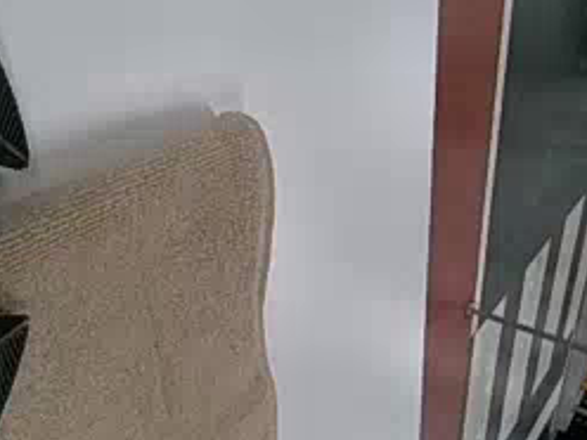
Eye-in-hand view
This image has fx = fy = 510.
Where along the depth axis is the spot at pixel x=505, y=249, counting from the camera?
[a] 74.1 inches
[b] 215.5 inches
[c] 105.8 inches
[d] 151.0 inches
d
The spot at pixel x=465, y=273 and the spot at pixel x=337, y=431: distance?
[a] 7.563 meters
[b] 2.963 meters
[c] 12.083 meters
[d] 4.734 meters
b
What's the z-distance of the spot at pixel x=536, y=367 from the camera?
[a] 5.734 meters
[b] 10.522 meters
a
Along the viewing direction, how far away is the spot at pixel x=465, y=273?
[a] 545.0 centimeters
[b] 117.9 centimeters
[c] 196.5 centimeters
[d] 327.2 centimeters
d
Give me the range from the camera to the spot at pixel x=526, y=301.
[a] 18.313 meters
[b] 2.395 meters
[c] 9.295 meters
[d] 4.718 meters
d
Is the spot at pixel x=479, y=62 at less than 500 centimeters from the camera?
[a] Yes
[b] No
a
